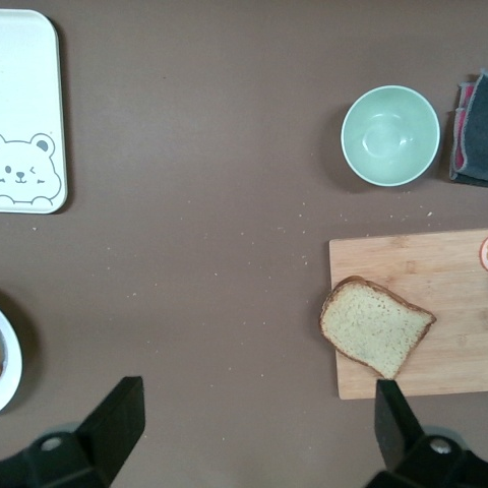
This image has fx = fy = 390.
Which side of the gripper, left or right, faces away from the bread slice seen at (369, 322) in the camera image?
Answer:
Left.
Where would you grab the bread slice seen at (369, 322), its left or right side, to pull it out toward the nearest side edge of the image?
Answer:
Right.
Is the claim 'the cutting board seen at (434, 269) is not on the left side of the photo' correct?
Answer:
Yes.
